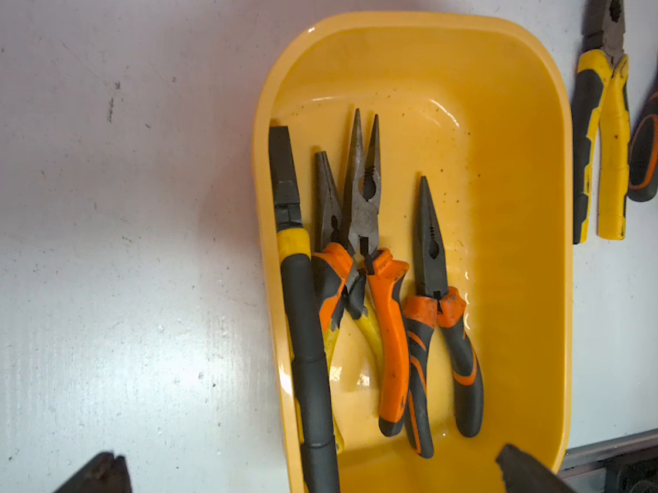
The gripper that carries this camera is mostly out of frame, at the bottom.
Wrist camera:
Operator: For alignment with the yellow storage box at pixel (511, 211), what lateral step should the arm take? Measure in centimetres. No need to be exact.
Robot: It comes to 12 centimetres right.
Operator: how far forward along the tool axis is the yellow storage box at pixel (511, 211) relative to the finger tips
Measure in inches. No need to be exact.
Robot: Around 6 inches to go.
